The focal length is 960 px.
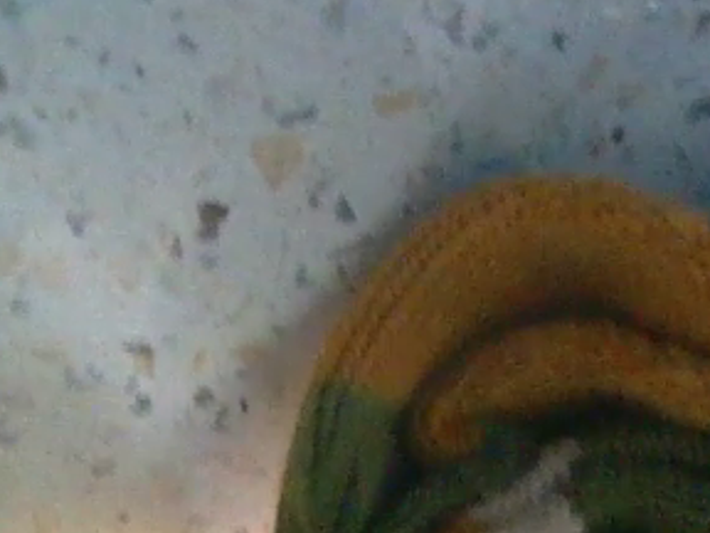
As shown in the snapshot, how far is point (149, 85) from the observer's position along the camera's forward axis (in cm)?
6.6

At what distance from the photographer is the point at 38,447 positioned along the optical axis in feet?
0.26

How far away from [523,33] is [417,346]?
2.6 cm

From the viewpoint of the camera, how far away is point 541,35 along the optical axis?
74 millimetres

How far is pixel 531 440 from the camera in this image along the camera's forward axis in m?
0.08

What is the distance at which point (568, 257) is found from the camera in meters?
0.08

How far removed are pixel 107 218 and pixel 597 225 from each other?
0.122 ft

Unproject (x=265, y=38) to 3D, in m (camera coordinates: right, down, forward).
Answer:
(-0.006, -0.015, 0.067)

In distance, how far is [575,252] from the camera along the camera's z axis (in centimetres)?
7.8

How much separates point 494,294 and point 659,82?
0.02m

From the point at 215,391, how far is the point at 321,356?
10 mm

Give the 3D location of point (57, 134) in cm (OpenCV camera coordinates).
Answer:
(-1.9, -0.8, 6.5)

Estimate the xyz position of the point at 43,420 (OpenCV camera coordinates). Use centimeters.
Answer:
(-2.4, 1.2, 7.7)

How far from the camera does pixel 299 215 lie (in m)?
0.07

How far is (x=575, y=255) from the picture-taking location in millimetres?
78

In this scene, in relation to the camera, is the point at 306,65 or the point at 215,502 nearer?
the point at 306,65

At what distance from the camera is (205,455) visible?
85mm

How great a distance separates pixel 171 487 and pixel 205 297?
0.02m

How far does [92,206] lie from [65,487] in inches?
1.05
